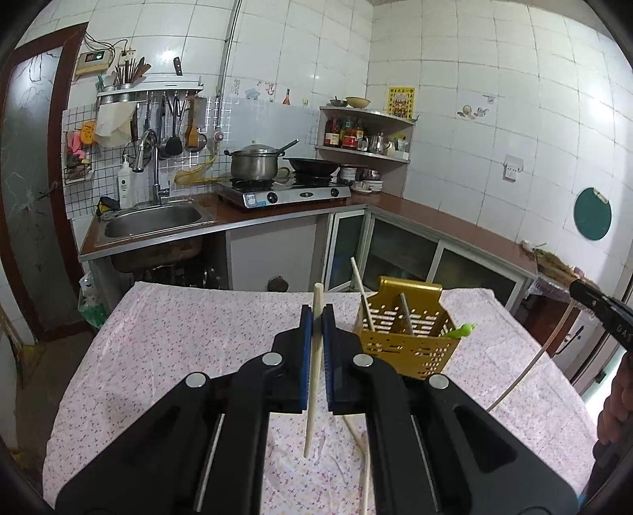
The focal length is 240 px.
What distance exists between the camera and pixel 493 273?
100.8cm

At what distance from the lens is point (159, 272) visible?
40.95 inches

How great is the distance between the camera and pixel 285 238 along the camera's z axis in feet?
4.096

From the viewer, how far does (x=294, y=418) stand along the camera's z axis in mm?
287

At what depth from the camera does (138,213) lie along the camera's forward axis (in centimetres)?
92.3

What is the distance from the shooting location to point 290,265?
1365mm

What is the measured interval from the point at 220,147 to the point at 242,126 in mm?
193

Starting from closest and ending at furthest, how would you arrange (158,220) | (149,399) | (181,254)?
(149,399), (181,254), (158,220)

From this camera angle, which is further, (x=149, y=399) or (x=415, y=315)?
(x=415, y=315)

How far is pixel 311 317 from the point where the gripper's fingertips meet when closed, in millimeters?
15

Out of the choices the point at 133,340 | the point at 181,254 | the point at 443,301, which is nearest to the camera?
the point at 133,340

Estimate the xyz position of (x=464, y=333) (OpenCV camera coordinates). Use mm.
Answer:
(205, 112, 279)

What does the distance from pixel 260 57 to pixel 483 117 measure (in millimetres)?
1572

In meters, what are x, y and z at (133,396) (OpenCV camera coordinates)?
(-0.278, 0.218, 0.243)

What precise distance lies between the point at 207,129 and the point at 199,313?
1.161 metres

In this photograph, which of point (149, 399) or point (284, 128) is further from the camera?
point (284, 128)

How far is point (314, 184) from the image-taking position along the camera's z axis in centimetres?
137.3

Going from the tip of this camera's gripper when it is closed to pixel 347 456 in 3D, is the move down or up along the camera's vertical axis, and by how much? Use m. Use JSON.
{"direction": "down", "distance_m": 0.235}

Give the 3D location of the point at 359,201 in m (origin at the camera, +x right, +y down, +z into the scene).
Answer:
(0.280, -0.333, 1.547)

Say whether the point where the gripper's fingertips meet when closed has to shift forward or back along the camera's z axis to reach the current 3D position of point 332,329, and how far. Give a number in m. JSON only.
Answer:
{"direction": "back", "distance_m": 0.034}

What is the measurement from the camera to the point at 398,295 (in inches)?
14.12

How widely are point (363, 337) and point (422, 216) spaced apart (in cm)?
131.7

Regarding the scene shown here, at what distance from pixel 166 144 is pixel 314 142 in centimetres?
114.0

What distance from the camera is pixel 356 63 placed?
1.668 m

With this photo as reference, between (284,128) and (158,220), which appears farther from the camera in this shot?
(284,128)

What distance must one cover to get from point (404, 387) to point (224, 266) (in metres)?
1.070

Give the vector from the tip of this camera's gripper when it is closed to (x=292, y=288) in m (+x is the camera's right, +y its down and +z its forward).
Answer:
(-0.142, 0.183, 1.335)
